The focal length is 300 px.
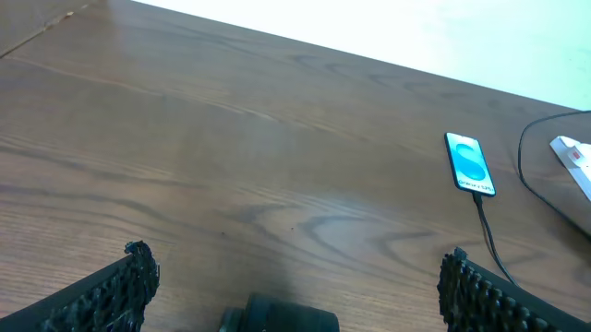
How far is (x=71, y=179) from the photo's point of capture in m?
0.408

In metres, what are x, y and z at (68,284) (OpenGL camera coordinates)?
(-0.252, -0.130, -0.326)

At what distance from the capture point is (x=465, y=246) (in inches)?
18.38

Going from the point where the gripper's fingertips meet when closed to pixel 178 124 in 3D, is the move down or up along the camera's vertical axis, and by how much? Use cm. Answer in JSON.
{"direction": "up", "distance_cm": 10.6}

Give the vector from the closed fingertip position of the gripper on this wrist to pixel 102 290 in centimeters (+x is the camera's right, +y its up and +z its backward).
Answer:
(-4.7, 0.3, 2.3)

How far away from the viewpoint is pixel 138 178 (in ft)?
1.412

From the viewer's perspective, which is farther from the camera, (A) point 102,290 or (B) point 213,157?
(B) point 213,157

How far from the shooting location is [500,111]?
0.777 metres

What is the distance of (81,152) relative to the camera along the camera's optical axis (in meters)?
0.440

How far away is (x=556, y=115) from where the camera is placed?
0.822m

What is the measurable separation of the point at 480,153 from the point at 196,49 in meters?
0.660

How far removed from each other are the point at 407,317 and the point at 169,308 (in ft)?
0.944

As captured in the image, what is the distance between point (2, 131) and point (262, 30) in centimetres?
58.7

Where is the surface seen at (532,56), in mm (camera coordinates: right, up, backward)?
(618, 290, -783)

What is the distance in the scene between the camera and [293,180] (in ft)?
1.596

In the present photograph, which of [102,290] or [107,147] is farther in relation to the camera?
[107,147]

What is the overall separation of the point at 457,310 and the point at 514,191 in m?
0.611

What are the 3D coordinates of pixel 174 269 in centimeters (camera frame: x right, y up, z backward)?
(-14.9, -12.5, -36.0)

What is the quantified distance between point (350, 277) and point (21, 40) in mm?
740

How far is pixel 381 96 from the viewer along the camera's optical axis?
705 millimetres

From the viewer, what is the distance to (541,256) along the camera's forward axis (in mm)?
483

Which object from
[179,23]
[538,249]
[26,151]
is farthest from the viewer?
[179,23]

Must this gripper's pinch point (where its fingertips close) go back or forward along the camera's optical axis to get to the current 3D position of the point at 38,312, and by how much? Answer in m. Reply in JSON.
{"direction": "back", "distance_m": 0.036}

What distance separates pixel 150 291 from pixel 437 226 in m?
0.476

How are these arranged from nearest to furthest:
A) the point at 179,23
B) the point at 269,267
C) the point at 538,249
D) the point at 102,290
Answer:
the point at 102,290, the point at 269,267, the point at 538,249, the point at 179,23

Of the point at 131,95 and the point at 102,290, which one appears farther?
the point at 131,95

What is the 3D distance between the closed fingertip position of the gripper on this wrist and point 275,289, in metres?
0.299
